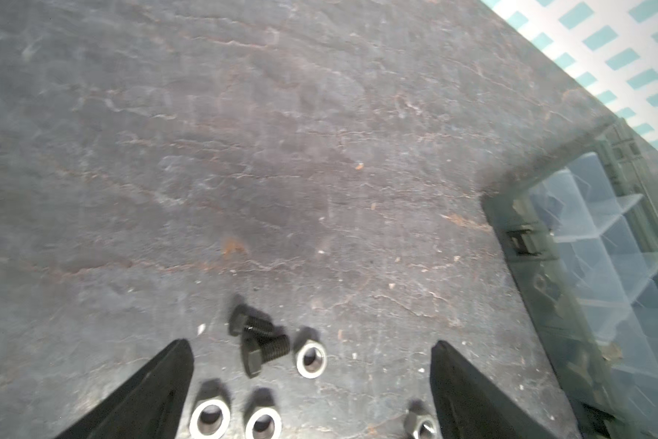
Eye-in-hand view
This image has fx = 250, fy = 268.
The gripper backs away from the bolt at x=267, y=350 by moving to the right.
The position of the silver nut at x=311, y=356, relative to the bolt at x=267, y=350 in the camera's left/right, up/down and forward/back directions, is 3.2 cm to the right, 1.5 cm down and 2.1 cm forward.
